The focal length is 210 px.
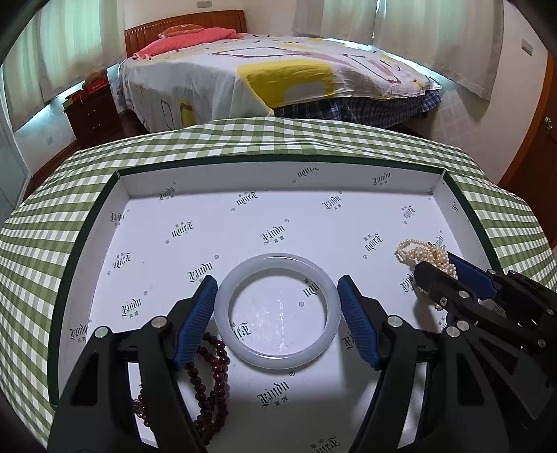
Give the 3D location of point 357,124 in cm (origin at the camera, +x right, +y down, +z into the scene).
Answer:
(13.9, -17.8, 33.3)

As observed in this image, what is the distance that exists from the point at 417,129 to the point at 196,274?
1701mm

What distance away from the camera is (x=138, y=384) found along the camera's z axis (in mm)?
84

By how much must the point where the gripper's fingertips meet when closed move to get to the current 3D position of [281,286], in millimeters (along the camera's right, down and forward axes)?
(2, 4, 3)

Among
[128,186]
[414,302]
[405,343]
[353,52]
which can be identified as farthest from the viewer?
[353,52]

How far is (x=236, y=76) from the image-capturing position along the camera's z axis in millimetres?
267

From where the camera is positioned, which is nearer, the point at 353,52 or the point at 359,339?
the point at 359,339

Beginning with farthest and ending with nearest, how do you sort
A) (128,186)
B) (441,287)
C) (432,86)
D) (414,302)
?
(432,86), (128,186), (414,302), (441,287)

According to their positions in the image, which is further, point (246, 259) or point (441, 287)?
point (246, 259)

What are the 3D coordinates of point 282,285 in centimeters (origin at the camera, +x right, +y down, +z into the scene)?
(0.2, 3.9, 13.4)

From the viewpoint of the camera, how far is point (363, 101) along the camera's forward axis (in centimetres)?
49.1

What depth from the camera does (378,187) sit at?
0.618 feet

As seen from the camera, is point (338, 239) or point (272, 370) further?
point (338, 239)

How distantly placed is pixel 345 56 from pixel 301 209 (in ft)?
2.45

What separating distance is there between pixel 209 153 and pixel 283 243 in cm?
13.9

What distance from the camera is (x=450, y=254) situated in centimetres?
12.3

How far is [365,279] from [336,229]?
45mm

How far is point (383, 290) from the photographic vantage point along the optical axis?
5.18 inches

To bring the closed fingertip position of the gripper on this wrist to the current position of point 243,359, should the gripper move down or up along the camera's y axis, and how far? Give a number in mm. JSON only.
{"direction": "down", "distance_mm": 42}

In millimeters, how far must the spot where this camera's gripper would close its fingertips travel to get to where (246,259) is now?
28

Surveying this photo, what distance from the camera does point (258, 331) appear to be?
0.378ft

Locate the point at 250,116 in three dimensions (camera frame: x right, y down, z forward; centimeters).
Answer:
(-4.5, -17.4, 31.0)

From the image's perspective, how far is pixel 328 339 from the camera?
10.6cm

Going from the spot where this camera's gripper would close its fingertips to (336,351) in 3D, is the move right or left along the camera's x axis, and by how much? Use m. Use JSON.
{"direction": "right", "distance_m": 0.034}

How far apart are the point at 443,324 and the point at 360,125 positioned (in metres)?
0.33

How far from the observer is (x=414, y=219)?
171 millimetres

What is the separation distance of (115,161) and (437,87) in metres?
1.60
